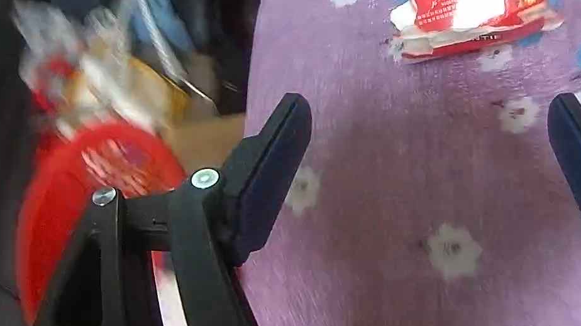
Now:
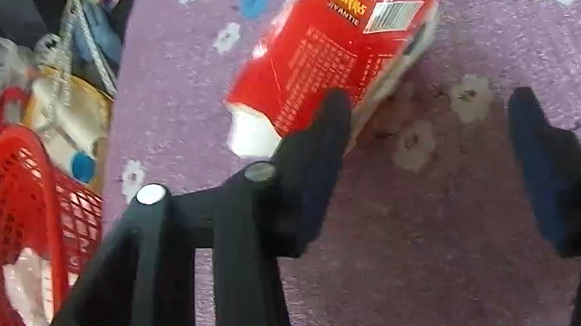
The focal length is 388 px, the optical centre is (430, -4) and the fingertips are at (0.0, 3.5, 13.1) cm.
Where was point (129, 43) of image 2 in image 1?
[268, 38]
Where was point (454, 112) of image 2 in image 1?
out of view
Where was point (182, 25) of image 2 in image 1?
[342, 28]
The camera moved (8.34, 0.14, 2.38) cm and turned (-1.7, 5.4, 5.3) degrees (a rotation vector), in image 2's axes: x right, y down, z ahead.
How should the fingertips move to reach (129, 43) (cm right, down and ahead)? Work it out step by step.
In image 1: (268, 38)
Lens distortion: too large to triangulate
Estimated depth ≈ 21.8 cm
Right of the camera ≈ -22.0 cm
Down from the camera ≈ 3.4 cm
From the fingertips = (right, down, depth) - fingertips = (-22.0, 3.4, 21.8) - (0.0, 3.5, 13.1) = (-22.0, -0.1, 8.7) cm
Is that point where the fingertips would close? no
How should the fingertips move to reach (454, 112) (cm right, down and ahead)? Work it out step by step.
In image 1: out of view, so can't triangulate
Estimated depth ≈ 15.0 cm
Right of the camera = (x - centre x) · depth / focal length = (454 - 430) · 15.0 / 388 = 0.9 cm
Down from the camera = (y - centre y) · depth / focal length = (112 - (-4)) · 15.0 / 388 = 4.5 cm
From the fingertips = (right, down, depth) - fingertips = (0.9, 4.5, 15.0) - (0.0, 3.5, 13.1) = (0.9, 1.0, 1.9) cm
Is that point where the fingertips would close? no
